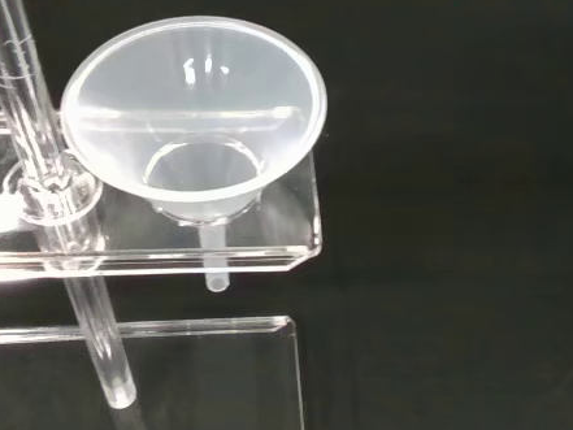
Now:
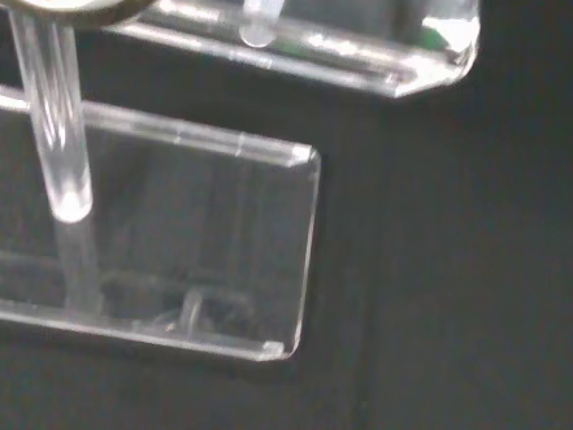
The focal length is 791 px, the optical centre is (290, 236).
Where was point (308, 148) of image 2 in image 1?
[283, 317]
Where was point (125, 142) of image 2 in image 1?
[152, 343]
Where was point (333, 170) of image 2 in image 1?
[306, 327]
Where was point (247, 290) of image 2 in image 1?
[261, 429]
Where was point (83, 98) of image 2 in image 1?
[117, 320]
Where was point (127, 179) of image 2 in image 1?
[158, 369]
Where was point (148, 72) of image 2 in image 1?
[159, 289]
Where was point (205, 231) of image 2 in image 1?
[222, 393]
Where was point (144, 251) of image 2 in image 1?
[180, 418]
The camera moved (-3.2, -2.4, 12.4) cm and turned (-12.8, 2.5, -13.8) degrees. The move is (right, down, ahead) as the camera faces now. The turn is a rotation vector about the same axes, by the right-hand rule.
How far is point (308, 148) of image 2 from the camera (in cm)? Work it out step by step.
Match in image 1: (283, 317)
Lens distortion: small
Without the rotation = (283, 317) rotated by (12.8, -2.5, 13.8) degrees = (251, 133)
Shift in x = 251 - 308 = -57 px
Pixels from centre = 251 - 290 = -39 px
Depth = (focal length · move right - pixels from centre · move ahead) / shift = (791 · (-3.2) - (-39) · 12.4) / (-57) = (-2531.2 - (-483.6)) / (-57) = -2047.6 / (-57) = 35.9 cm
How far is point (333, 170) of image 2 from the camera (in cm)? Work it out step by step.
Match in image 1: (306, 327)
Lens distortion: small
Without the rotation = (306, 327) rotated by (12.8, -2.5, 13.8) degrees = (271, 148)
Shift in x = 271 - 333 = -62 px
Pixels from centre = 271 - 290 = -19 px
Depth = (focal length · move right - pixels from centre · move ahead) / shift = (791 · (-3.2) - (-19) · 12.4) / (-62) = (-2531.2 - (-235.6)) / (-62) = -2295.6 / (-62) = 37.0 cm
